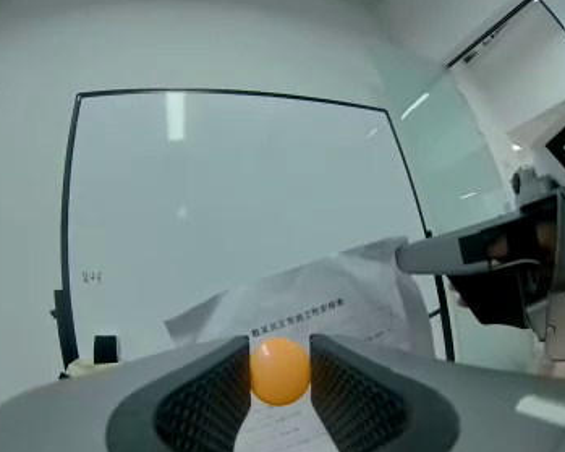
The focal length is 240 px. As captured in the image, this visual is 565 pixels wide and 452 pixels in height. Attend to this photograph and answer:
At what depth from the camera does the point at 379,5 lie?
2004 millimetres

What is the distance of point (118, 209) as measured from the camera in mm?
549

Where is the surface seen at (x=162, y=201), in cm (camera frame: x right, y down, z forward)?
(-30.9, -6.2, 59.2)

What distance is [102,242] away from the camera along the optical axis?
519mm

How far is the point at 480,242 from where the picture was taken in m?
0.136

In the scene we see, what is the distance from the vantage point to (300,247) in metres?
0.700

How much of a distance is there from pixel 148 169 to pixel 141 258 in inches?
9.28

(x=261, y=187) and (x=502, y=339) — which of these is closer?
(x=261, y=187)

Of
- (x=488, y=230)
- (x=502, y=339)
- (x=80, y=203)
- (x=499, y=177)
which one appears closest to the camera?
(x=488, y=230)

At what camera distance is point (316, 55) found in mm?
1455

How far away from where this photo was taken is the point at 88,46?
35.45 inches

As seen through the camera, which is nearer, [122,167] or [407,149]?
[122,167]

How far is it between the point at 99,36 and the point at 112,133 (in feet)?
3.250

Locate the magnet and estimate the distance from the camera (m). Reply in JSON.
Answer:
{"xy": [280, 371], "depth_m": 0.101}

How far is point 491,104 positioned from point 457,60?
1.774 m

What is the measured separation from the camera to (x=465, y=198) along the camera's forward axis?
1.150m

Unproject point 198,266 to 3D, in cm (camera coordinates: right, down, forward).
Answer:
(-21.0, 10.2, 58.9)

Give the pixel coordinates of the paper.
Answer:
(301,313)

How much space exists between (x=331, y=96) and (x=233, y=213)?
3.761 feet
